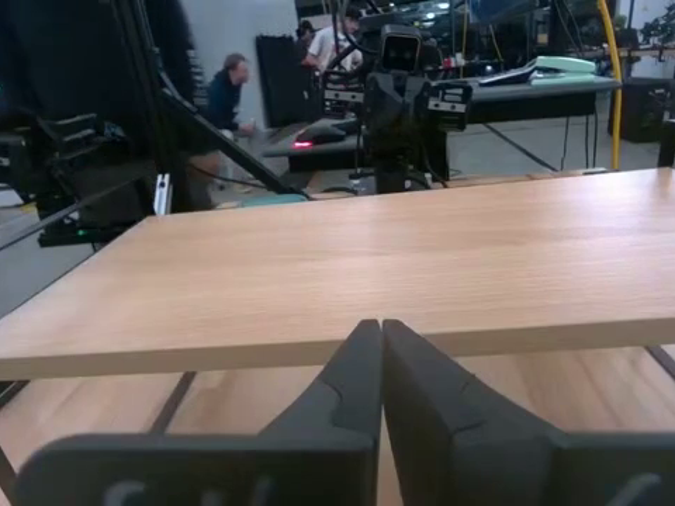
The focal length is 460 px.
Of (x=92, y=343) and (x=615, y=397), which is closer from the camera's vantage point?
(x=92, y=343)

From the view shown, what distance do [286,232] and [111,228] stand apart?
671 mm

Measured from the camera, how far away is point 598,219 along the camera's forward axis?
0.24m

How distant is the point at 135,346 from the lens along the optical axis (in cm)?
18.5

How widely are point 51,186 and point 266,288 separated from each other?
28.80 inches

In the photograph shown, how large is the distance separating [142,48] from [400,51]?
1.282 feet

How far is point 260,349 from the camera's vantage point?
0.572ft

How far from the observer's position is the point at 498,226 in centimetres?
25.1

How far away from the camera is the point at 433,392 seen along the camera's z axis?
69mm

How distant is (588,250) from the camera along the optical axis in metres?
0.21

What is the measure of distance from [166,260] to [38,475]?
0.791 ft

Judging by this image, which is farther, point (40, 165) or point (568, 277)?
point (40, 165)

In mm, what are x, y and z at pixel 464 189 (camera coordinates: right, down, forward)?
(91, -46, 325)

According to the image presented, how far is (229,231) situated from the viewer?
0.30 metres

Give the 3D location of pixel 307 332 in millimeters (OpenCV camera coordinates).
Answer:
(-12, 31, 177)

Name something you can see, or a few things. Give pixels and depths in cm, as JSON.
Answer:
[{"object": "shelf", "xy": [459, 267], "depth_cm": 21.2}]

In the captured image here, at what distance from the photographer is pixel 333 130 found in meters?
1.11

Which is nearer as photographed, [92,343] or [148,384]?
[92,343]
